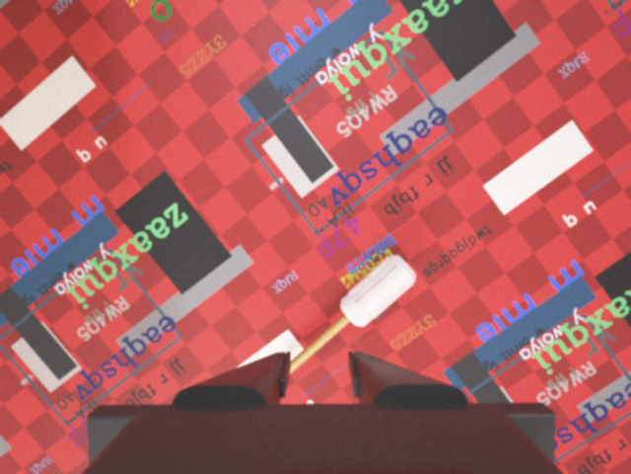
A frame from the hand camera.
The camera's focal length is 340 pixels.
Say how far the screwdriver at 365,301 is from the point at 233,141. (Unit: mm) Answer: 128 mm
Say how far the point at 608,471 is from the point at 6,339. (Unit: mm) Answer: 418 mm
Say how far the point at 533,399 is from the point at 390,197. (Unit: mm) Answer: 164 mm
Say how far the point at 553,329 is from the point at 348,7. (Unit: mm) Answer: 239 mm
What is the depth value of the screwdriver at 365,301? (Unit: mm) Answer: 198 mm
distance from camera to the point at 348,7? (Unit: mm) Answer: 204 mm
Please tell me the depth of the point at 6,339 as seen from the camera. (Unit: mm) Answer: 231 mm
The point at 390,197: less than 380 mm from camera? Answer: Yes
